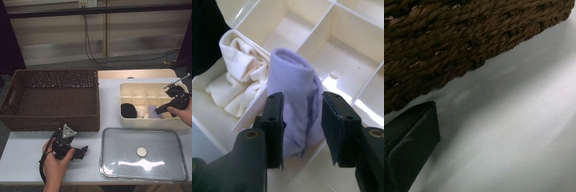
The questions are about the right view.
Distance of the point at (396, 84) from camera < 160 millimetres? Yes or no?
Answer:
yes
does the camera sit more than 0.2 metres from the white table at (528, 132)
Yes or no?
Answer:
no
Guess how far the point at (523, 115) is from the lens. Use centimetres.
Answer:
9.7 centimetres
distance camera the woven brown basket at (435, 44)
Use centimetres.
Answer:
8.8 centimetres
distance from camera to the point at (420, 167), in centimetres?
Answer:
7.3 centimetres
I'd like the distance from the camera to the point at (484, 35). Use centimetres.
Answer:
9.6 centimetres
